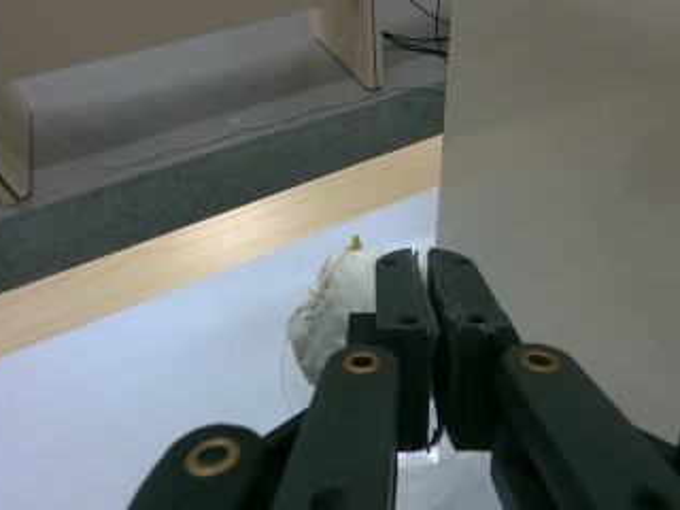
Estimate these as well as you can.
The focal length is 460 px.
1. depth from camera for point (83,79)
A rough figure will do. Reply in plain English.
Point (83,79) sits 186 cm from the camera.
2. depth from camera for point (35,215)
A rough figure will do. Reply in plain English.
Point (35,215) sits 136 cm from the camera.
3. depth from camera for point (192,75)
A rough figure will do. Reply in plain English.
Point (192,75) sits 182 cm from the camera.
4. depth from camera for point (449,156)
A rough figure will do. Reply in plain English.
Point (449,156) sits 19 cm from the camera.
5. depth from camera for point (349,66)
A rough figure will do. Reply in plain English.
Point (349,66) sits 170 cm from the camera.
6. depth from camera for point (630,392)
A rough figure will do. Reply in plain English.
Point (630,392) sits 13 cm from the camera.
